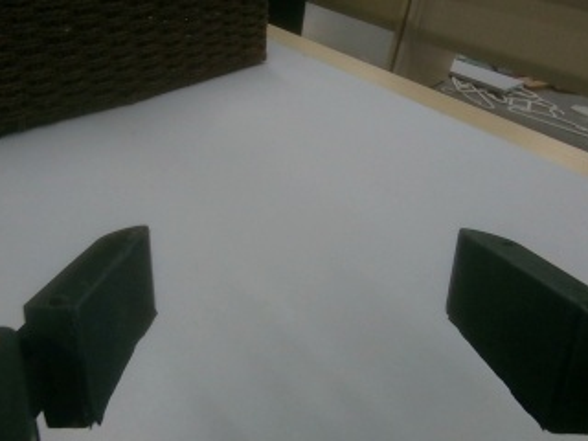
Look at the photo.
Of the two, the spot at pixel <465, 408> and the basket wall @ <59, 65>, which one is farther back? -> basket wall @ <59, 65>
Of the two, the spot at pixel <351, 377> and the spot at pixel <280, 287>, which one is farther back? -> spot at pixel <280, 287>
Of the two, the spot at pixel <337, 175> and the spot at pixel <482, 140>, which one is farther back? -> spot at pixel <482, 140>
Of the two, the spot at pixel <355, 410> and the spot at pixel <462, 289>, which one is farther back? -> spot at pixel <355, 410>
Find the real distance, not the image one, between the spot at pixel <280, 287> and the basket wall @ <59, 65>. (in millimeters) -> 273
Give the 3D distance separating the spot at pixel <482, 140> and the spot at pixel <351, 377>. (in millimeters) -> 293
